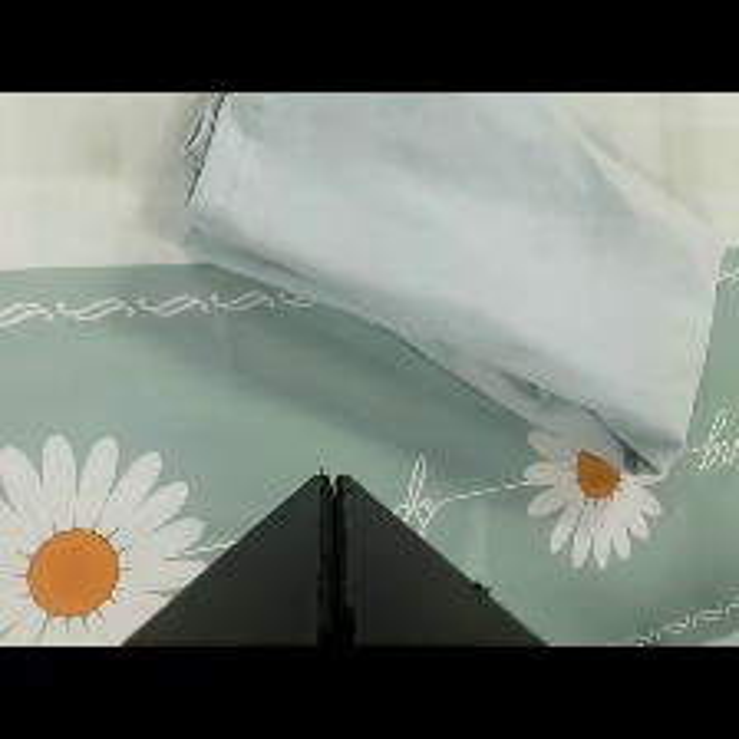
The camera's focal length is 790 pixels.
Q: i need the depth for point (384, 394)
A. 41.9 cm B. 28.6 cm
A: A
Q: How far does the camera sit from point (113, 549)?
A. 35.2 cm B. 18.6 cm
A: A
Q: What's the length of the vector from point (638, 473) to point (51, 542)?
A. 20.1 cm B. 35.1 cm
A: B
